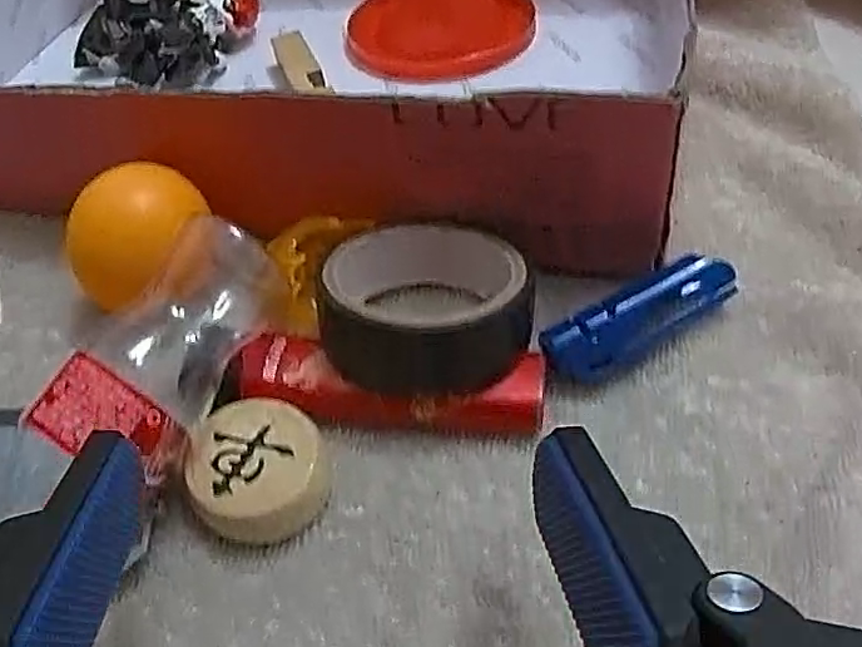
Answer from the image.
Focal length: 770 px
(1) If the robot picked up the wooden block located at (301, 60) and set it down at the red tube, would the object move farther from the camera or closer to the camera?
Solution: Closer
(2) In the photo, is the red tube further right or further left than the blue clip?
Solution: Left
(3) Which way across the photo must the red box located at (217, 154) be dragged so that it reaches the tape roll? Answer right or left.
Solution: Right
(4) what move in the camera's directions, left/right, up/down and forward/back, gets the orange ball located at (132, 230) to where the tape roll located at (426, 324) is? A rough figure will do.
Solution: Right by 7 cm, down by 2 cm, back by 3 cm
(5) In the wrist camera image, does the wooden block located at (301, 60) need to be moved right or left to be at the blue clip?
Solution: Right
(6) in this photo, which way does the blue clip have to slide to end up at the red cone: right or left?
Solution: Left
(7) With the tape roll as the reference, is the wooden disc to its left or right in the image?
Solution: Left
(8) For moving the orange ball to the red cone, state the direction in the image: up or down.
Solution: Up
